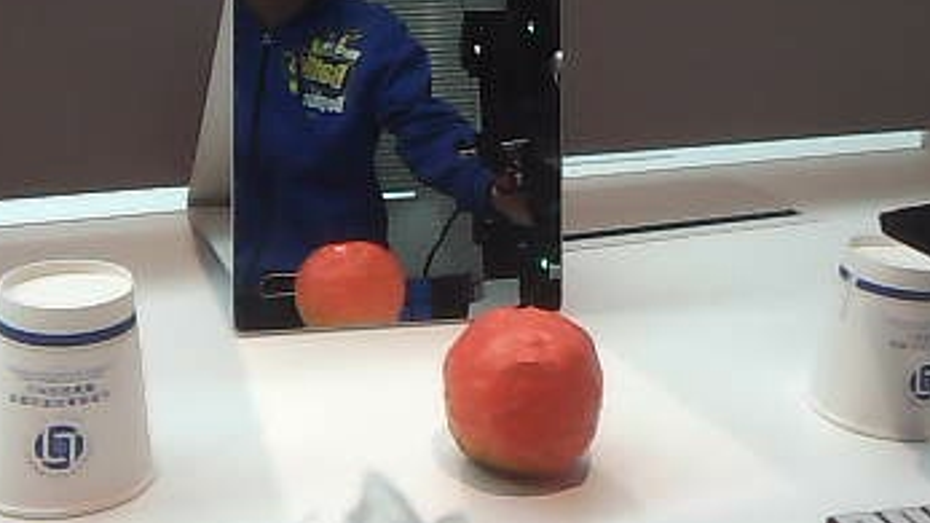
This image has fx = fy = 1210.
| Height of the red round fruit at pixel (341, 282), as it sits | 0.04 m. |
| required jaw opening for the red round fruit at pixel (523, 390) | 0.07 m. |
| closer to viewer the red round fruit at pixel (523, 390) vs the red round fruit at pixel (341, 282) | The red round fruit at pixel (523, 390). |
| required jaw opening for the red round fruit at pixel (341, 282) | 0.06 m. |
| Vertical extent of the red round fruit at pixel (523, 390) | 0.07 m. |
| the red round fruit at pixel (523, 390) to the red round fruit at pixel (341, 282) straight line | 0.19 m. |
